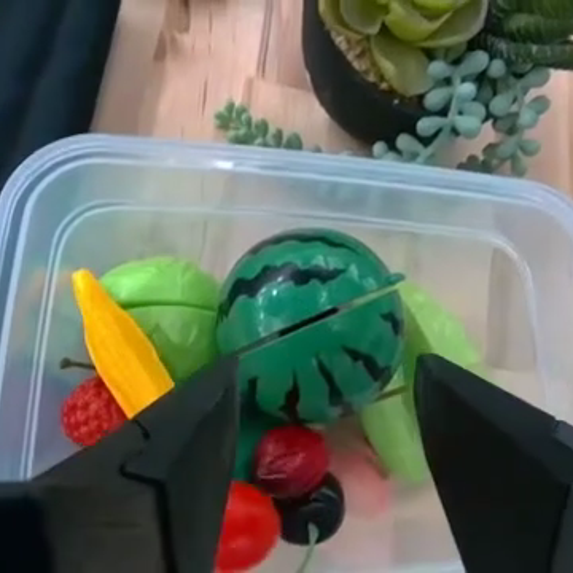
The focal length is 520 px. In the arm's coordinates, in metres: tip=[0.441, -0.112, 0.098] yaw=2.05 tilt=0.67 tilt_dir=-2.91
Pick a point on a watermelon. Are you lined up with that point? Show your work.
Watermelon: at (311, 344)
Spot straight below the gripper: (300, 397)
Error right in the image ≈ 0.002 m
Error up in the image ≈ 0.014 m
Image right, in the arm's axes = (cos(yaw), sin(yaw)) = (cos(2.05), sin(2.05)) = (-0.461, 0.887)
Image up, in the arm's axes = (-sin(yaw), cos(yaw)) = (-0.887, -0.461)
Move = error right · image right + error up · image up = 0.002 · (-0.461, 0.887) + 0.014 · (-0.887, -0.461) = (-0.013, -0.005) m
Goal = tip + move = (0.441, -0.112) + (-0.013, -0.005) = (0.428, -0.117) m
Length of the move = √((-0.013)² + (-0.005)²) = 0.014 m
Lined up (within 0.02 m)? 0.014 < 0.02, so yes
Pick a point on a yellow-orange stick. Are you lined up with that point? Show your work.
Yellow-orange stick: at (121, 344)
Spot straight below the gripper: (300, 397)
Error right in the image ≈ -0.052 m
Error up in the image ≈ 0.016 m
Image right, in the arm's axes = (cos(yaw), sin(yaw)) = (cos(2.05), sin(2.05)) = (-0.461, 0.887)
Image up, in the arm's axes = (-sin(yaw), cos(yaw)) = (-0.887, -0.461)
Move = error right · image right + error up · image up = -0.052 · (-0.461, 0.887) + 0.016 · (-0.887, -0.461) = (0.010, -0.053) m
Goal = tip + move = (0.441, -0.112) + (0.010, -0.053) = (0.451, -0.165) m
Length of the move = √(0.010² + (-0.053)²) = 0.054 m
Lined up (within 0.02 m)? 0.054 ≥ 0.02, so no
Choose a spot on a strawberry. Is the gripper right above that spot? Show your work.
Strawberry: at (93, 409)
Spot straight below the gripper: (300, 397)
Error right in the image ≈ -0.060 m
Error up in the image ≈ -0.003 m
Image right, in the arm's axes = (cos(yaw), sin(yaw)) = (cos(2.05), sin(2.05)) = (-0.461, 0.887)
Image up, in the arm's axes = (-sin(yaw), cos(yaw)) = (-0.887, -0.461)
Move = error right · image right + error up · image up = -0.060 · (-0.461, 0.887) + (-0.003) · (-0.887, -0.461) = (0.030, -0.052) m
Goal = tip + move = (0.441, -0.112) + (0.030, -0.052) = (0.471, -0.164) m
Length of the move = √(0.030² + (-0.052)²) = 0.060 m
Lined up (within 0.02 m)? 0.060 ≥ 0.02, so no
